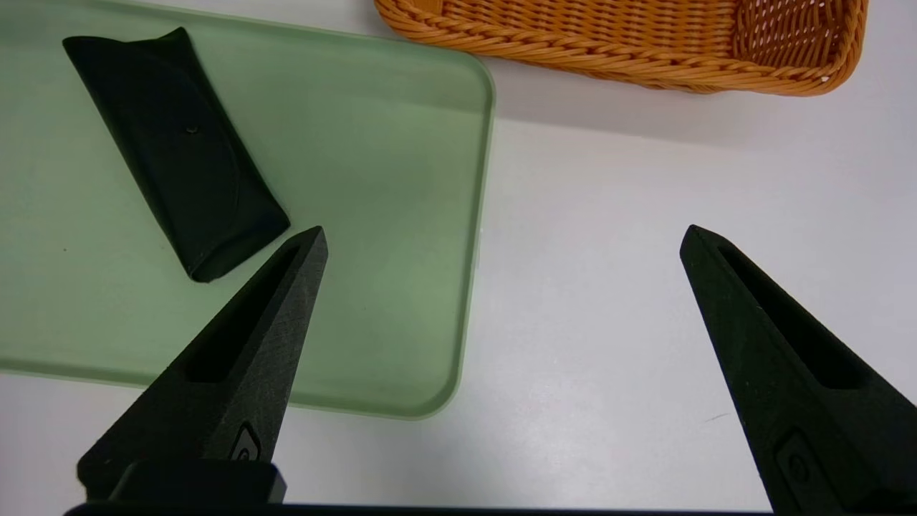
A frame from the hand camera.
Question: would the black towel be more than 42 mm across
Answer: yes

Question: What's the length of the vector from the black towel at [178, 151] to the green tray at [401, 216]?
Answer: They're about 153 mm apart.

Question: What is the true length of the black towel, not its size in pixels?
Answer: 167 mm, roughly.

